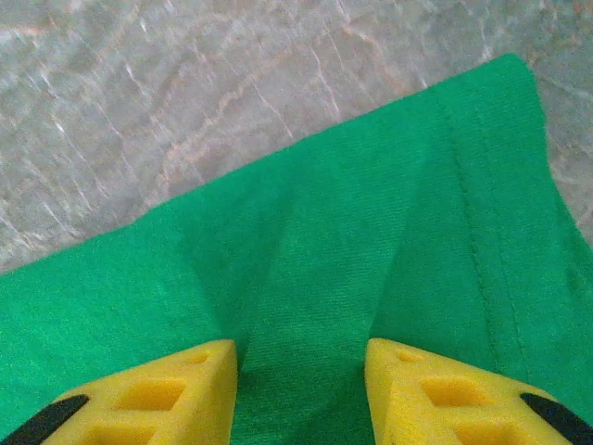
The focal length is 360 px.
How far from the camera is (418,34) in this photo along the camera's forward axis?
9.9 centimetres

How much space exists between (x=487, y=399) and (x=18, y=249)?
5.05 inches

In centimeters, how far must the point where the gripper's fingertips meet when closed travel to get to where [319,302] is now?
1.4

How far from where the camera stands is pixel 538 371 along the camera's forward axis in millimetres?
88

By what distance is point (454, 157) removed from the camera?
0.092 m

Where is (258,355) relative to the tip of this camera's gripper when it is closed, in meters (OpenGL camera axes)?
(-0.012, -0.001, -0.003)

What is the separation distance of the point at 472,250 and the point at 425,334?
0.024m

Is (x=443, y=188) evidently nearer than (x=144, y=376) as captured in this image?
No

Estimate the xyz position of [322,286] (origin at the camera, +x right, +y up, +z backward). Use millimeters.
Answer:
(6, -18, -95)

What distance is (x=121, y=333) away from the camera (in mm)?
100

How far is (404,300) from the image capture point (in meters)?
0.093

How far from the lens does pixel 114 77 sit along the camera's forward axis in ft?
0.354

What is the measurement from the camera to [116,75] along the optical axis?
10.8cm

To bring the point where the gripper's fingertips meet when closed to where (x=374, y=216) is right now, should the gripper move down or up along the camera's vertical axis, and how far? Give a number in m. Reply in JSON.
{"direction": "up", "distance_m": 0.036}

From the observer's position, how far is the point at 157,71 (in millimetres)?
107

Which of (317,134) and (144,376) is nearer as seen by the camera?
(144,376)

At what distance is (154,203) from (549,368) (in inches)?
4.42

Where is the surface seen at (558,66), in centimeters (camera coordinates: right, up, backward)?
(6.8, 4.0, -9.4)

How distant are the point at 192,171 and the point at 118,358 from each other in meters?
0.056

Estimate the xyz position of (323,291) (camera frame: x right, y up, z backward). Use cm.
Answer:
(0.6, -1.9, -9.5)

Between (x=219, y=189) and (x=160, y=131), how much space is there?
26 millimetres

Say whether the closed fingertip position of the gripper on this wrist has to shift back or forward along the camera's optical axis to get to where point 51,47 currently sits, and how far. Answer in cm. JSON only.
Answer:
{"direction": "forward", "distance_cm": 1.8}

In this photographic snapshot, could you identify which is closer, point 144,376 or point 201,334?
point 144,376

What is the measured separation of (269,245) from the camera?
0.318 ft

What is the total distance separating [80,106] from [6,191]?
3.5 cm
